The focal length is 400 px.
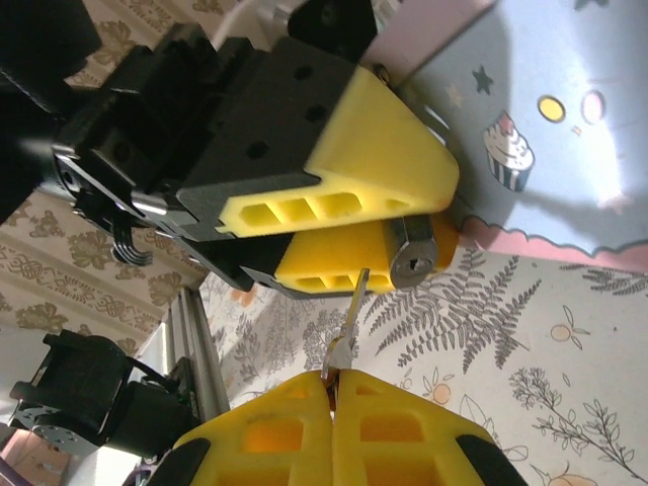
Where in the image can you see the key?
[354,305]

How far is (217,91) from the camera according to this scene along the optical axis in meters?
0.126

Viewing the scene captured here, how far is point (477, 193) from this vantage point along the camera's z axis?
11.0cm

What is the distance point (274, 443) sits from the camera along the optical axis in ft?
0.243

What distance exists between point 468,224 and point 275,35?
4.00 inches

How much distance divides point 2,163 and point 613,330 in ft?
0.842

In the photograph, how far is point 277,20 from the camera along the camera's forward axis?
0.147 meters

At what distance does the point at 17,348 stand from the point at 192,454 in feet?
1.200

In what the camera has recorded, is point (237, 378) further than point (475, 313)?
Yes

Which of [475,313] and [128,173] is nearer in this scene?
[128,173]

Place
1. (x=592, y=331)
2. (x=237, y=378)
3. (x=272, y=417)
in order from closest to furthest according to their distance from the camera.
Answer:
1. (x=272, y=417)
2. (x=592, y=331)
3. (x=237, y=378)

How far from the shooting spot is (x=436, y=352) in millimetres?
225

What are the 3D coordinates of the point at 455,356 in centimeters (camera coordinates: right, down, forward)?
(7.0, 6.2, 21.5)

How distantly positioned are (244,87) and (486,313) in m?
0.169

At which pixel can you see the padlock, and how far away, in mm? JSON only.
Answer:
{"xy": [415, 259], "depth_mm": 115}

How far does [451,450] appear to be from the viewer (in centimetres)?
6.0

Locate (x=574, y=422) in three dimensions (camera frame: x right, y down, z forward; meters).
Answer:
(0.100, 0.072, 0.157)

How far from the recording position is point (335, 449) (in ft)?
0.204

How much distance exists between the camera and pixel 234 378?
15.22 inches
